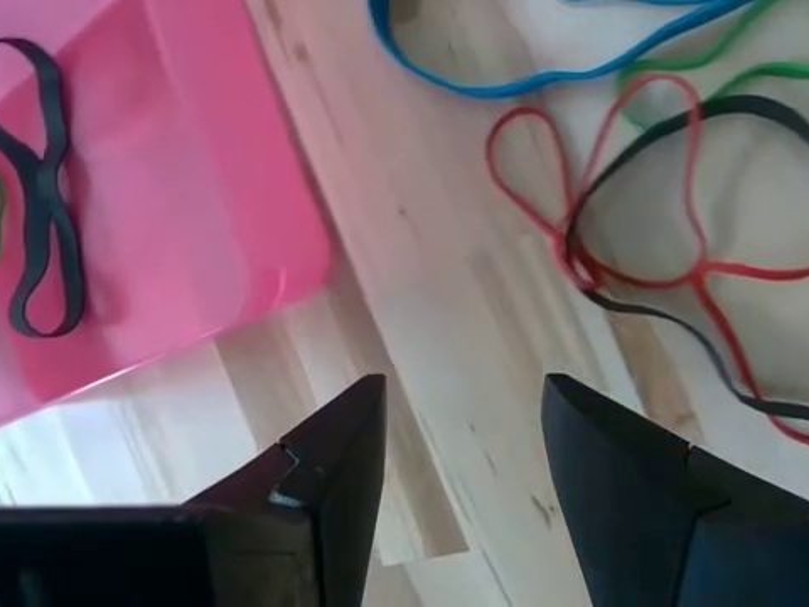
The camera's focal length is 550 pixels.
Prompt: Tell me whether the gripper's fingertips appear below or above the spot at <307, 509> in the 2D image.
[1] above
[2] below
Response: 1

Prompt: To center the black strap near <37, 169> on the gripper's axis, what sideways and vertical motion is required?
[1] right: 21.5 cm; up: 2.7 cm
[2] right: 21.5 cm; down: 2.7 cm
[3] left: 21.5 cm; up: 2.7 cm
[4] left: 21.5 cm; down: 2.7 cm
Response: 3

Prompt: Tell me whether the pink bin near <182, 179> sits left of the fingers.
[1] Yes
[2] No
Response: 1

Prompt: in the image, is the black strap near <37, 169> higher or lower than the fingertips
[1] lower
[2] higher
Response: 2

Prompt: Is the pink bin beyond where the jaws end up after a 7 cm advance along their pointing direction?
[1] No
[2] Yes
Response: 2

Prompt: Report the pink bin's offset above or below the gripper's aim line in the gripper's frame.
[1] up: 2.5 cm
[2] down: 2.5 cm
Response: 1

